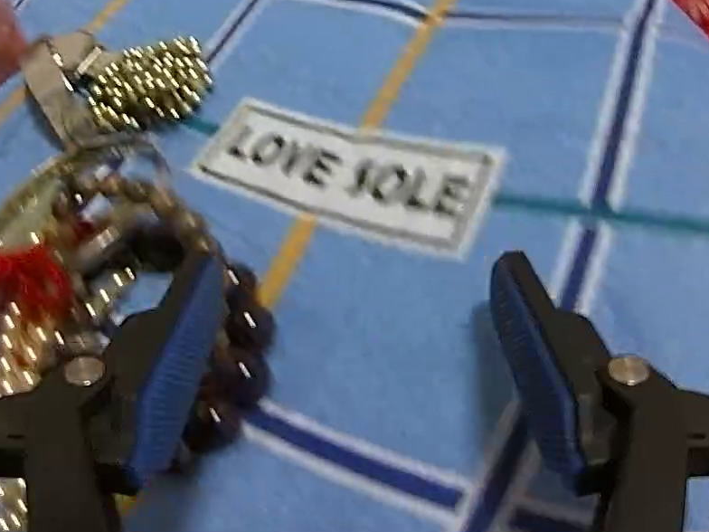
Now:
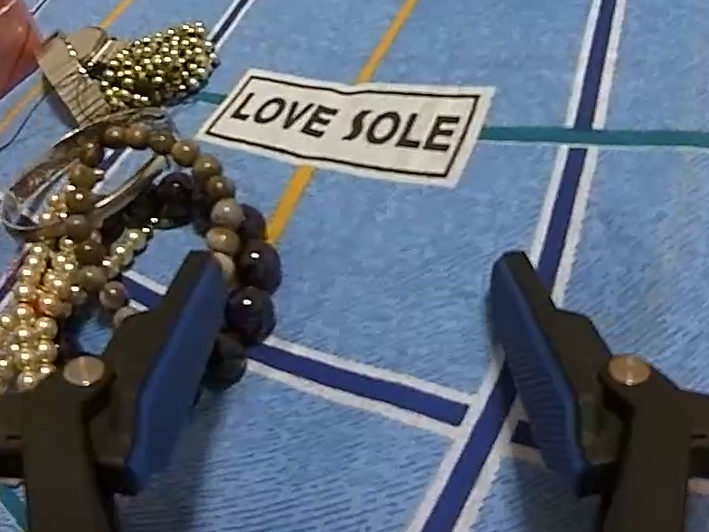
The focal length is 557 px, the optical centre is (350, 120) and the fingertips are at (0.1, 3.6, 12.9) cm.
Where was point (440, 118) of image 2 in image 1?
[449, 178]
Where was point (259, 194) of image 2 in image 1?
[256, 245]
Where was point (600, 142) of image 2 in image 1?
[615, 223]
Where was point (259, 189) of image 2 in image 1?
[257, 240]
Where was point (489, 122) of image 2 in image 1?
[500, 188]
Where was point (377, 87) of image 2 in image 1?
[383, 135]
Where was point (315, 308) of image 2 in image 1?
[315, 378]
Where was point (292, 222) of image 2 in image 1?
[291, 281]
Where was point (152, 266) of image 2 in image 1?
[141, 299]
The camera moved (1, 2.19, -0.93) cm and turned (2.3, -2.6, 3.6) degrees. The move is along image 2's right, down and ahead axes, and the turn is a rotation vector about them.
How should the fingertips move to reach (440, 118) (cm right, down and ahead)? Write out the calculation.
In image 1: (449, 178)
Lens distortion: small
Without the rotation = (449, 178) rotated by (-2.3, 2.6, -3.6) degrees = (480, 194)
Shift in y = 194 - 118 = 76 px
Pixels from centre = 194 - 120 = 74 px
Depth = (focal length × move down - pixels from centre × move ahead) / shift = (557 × 2.19 - 74 × (-0.93)) / 76 = (1219.83 - (-68.82)) / 76 = 1288.65 / 76 = 17.0 cm
Right of the camera = (x - centre x) × depth / focal length = (440 - 350) × 17.0 / 557 = 2.7 cm
Down from the camera = (y - centre y) × depth / focal length = (118 - 120) × 17.0 / 557 = -0.1 cm
From the fingertips = (right, down, depth) - fingertips = (2.7, -0.1, 17.0) - (0.1, 3.6, 12.9) = (2.6, -3.7, 4.1) cm
Between the fingers? no
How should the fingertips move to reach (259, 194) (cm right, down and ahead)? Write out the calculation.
In image 1: (256, 245)
Lens distortion: small
Without the rotation = (256, 245) rotated by (-2.3, 2.6, -3.6) degrees = (290, 273)
Shift in y = 273 - 194 = 79 px
Pixels from centre = 273 - 120 = 153 px
Depth = (focal length × move down - pixels from centre × move ahead) / shift = (557 × 2.19 - 153 × (-0.93)) / 79 = (1219.83 - (-142.29)) / 79 = 1362.12 / 79 = 17.2 cm
Right of the camera = (x - centre x) × depth / focal length = (259 - 350) × 17.2 / 557 = -2.8 cm
Down from the camera = (y - centre y) × depth / focal length = (194 - 120) × 17.2 / 557 = 2.3 cm
From the fingertips = (right, down, depth) - fingertips = (-2.8, 2.3, 17.2) - (0.1, 3.6, 12.9) = (-2.9, -1.3, 4.3) cm
Between the fingers? no
